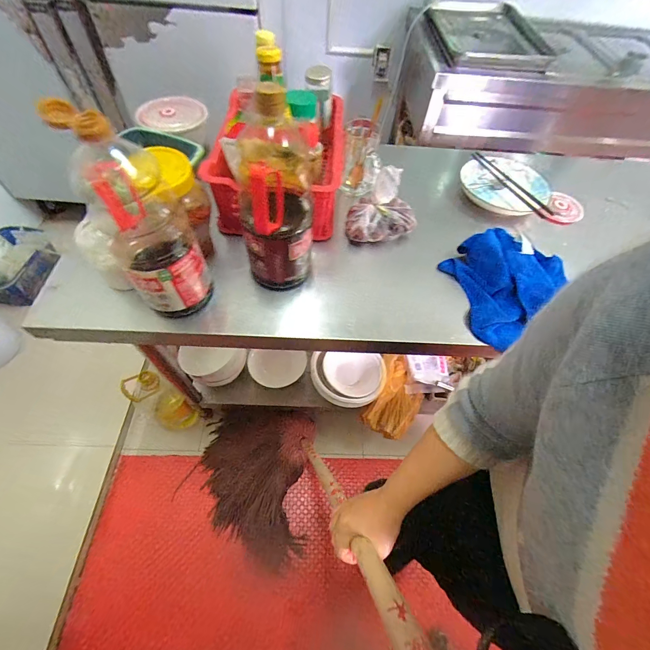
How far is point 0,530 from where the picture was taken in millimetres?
1125

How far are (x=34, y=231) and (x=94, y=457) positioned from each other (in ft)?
3.277

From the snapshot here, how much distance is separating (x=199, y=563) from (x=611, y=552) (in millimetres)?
1177

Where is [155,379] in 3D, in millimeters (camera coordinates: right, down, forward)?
(-514, 164, 972)

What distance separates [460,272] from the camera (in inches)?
23.81

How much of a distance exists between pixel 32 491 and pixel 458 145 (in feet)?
7.347

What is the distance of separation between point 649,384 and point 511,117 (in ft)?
5.028

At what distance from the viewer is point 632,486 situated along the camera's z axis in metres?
0.169

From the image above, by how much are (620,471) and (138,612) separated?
1.298 metres

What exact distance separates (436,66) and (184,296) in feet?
4.221

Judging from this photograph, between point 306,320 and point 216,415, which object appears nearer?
point 306,320

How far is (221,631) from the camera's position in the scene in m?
0.921

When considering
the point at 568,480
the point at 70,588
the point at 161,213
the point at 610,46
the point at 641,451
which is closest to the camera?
the point at 641,451

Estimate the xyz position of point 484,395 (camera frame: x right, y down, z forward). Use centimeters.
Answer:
(16.3, 7.2, 32.7)

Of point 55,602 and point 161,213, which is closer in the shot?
point 161,213

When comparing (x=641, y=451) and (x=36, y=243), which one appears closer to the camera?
(x=641, y=451)

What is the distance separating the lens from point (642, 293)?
155mm

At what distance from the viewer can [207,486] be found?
1113 millimetres

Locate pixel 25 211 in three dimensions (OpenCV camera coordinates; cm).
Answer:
(-139.9, -53.3, 150.4)

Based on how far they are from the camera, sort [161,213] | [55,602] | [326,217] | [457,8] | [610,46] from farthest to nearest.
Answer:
[457,8] > [610,46] > [55,602] > [326,217] > [161,213]

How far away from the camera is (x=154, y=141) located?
674 mm

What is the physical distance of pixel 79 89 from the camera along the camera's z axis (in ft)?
3.573

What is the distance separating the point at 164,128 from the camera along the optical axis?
2.203ft
